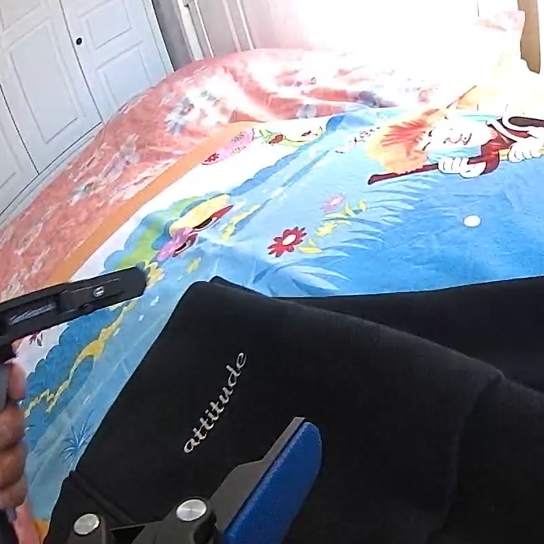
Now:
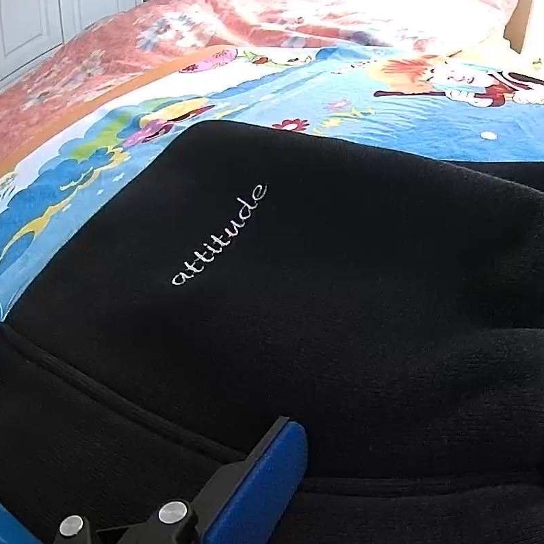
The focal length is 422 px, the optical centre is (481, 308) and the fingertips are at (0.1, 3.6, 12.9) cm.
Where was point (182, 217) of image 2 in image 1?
[192, 378]
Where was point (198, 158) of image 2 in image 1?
[197, 322]
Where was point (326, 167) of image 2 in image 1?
[285, 333]
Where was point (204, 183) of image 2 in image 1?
[202, 349]
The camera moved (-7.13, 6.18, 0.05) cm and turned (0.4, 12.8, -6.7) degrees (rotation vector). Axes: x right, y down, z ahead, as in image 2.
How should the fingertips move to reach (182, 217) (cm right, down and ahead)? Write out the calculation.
Same point in image 1: (192, 378)
Lens distortion: too large to triangulate
Depth by eye ≈ 14.4 cm
Right of the camera ≈ -12.8 cm
Down from the camera ≈ -3.9 cm
Offset = (right, down, depth) - fingertips = (-12.8, -3.9, 14.4) - (0.1, 3.6, 12.9) = (-12.9, -7.5, 1.5) cm
Between the fingers? no
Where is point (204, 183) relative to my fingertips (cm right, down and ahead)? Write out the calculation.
Same point in image 1: (202, 349)
Lens distortion: too large to triangulate
Depth by eye ≈ 15.7 cm
Right of the camera ≈ -12.8 cm
Down from the camera ≈ -5.8 cm
Offset = (right, down, depth) - fingertips = (-12.8, -5.8, 15.7) - (0.1, 3.6, 12.9) = (-12.9, -9.4, 2.8) cm
Between the fingers? no
